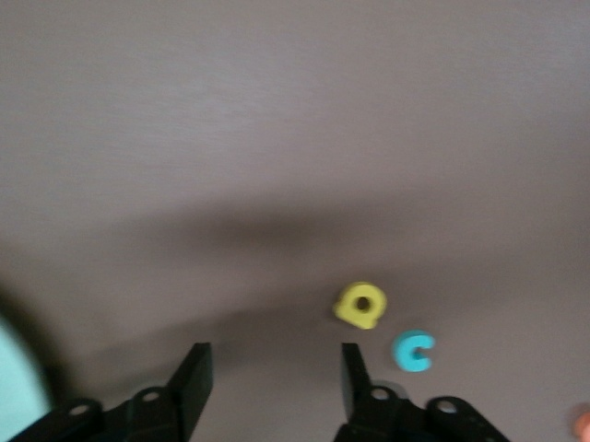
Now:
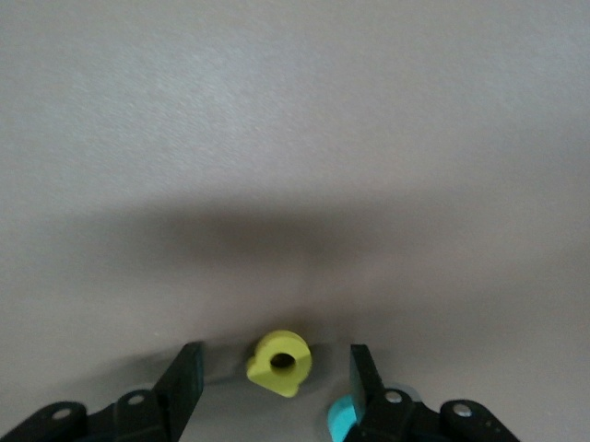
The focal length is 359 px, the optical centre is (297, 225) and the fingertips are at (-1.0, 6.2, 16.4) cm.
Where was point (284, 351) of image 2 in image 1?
[363, 295]
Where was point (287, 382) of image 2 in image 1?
[365, 318]
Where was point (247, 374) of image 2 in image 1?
[335, 314]
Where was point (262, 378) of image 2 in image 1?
[347, 316]
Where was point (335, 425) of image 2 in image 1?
[399, 353]
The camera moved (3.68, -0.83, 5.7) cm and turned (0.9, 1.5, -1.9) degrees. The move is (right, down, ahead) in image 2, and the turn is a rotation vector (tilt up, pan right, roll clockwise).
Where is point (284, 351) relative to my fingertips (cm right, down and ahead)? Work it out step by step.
Same point in image 1: (363, 295)
Lens distortion: small
Without the rotation = (363, 295) rotated by (-0.9, -1.5, 1.9) degrees = (351, 303)
Parallax in x = 351 − 284 = 67 px
Pixels from centre = 351 − 297 = 54 px
Depth = (focal length × move right − pixels from centre × move ahead) / parallax = (359 × 3.68 − 54 × 5.7) / 67 = (1321.12 − 307.8) / 67 = 1013.32 / 67 = 15.1 cm
Right of the camera = (x − centre x) × depth / focal length = (284 − 297) × 15.1 / 359 = -0.5 cm
Down from the camera = (y − centre y) × depth / focal length = (351 − 225) × 15.1 / 359 = 5.3 cm
Offset = (right, down, depth) − fingertips = (-0.5, 5.3, 15.1) − (-1.0, 6.2, 16.4) = (0.5, -0.9, -1.3) cm
Between the fingers? yes
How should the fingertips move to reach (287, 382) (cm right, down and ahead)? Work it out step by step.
Same point in image 1: (365, 318)
Lens distortion: small
Without the rotation = (365, 318) rotated by (-0.9, -1.5, 1.9) degrees = (352, 326)
Parallax in x = 352 − 287 = 65 px
Pixels from centre = 352 − 297 = 55 px
Depth = (focal length × move right − pixels from centre × move ahead) / parallax = (359 × 3.68 − 55 × 5.7) / 65 = (1321.12 − 313.5) / 65 = 1007.62 / 65 = 15.5 cm
Right of the camera = (x − centre x) × depth / focal length = (287 − 297) × 15.5 / 359 = -0.4 cm
Down from the camera = (y − centre y) × depth / focal length = (382 − 225) × 15.5 / 359 = 6.8 cm
Offset = (right, down, depth) − fingertips = (-0.4, 6.8, 15.5) − (-1.0, 6.2, 16.4) = (0.6, 0.6, -0.9) cm
Between the fingers? yes
